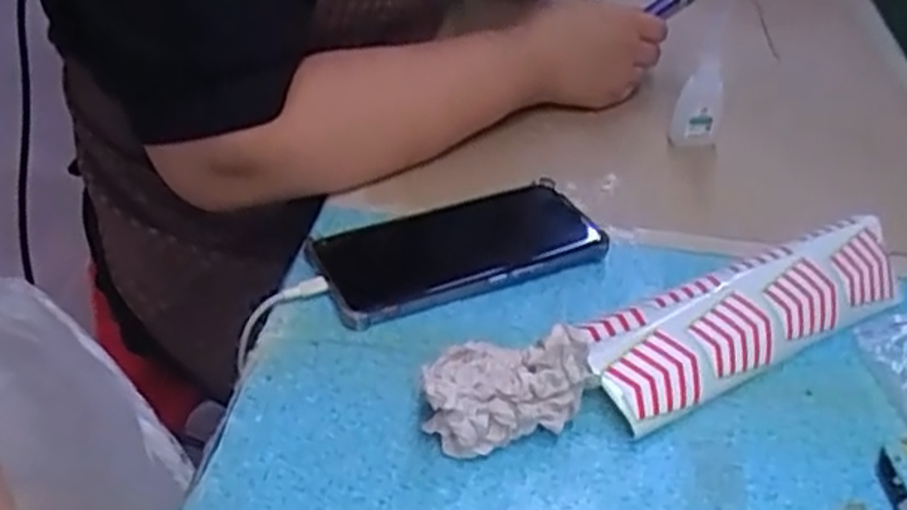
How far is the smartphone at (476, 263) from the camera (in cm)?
53.9
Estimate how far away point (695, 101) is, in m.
0.640
